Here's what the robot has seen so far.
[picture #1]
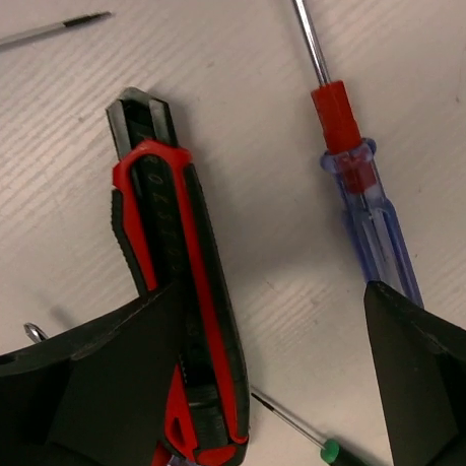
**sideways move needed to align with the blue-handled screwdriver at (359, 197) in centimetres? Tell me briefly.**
Around 3.0 cm to the right.

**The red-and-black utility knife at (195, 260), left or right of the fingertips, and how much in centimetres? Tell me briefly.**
About 2.8 cm to the left, I think.

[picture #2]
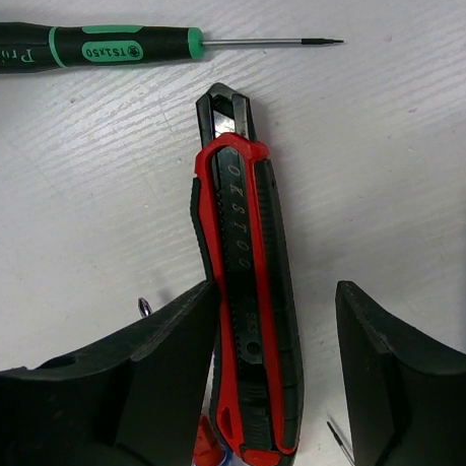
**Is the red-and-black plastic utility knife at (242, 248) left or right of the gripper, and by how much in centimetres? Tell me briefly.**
Estimate: 1.1 cm to the left.

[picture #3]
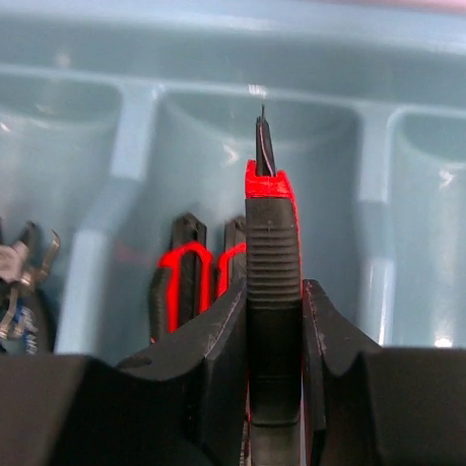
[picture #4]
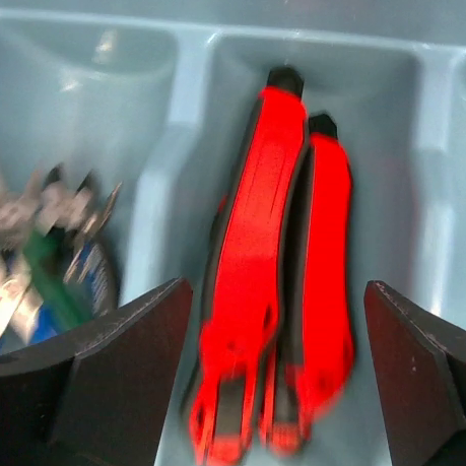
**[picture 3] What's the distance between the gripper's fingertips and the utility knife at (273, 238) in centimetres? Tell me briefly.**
Something like 3.4 cm.

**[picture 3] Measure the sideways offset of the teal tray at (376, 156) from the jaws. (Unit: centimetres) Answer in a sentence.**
My estimate is 4.6 cm to the right.

